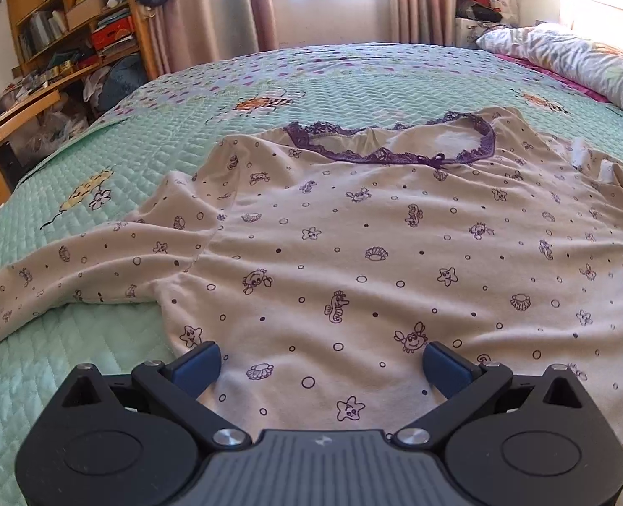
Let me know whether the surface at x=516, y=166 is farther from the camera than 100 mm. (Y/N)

Y

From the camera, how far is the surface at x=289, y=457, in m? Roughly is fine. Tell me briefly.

The surface at x=289, y=457 sits 0.05 m from the camera.

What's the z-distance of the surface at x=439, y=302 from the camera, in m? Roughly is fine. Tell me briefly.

The camera is separated from the surface at x=439, y=302 by 0.15 m.

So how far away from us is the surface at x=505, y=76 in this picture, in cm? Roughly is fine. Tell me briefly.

The distance between the lens and the surface at x=505, y=76 is 69 cm.

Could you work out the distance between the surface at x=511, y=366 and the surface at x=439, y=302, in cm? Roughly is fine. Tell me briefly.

distance from the surface at x=511, y=366 to the surface at x=439, y=302 is roughly 5 cm

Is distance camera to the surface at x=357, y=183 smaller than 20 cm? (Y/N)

N

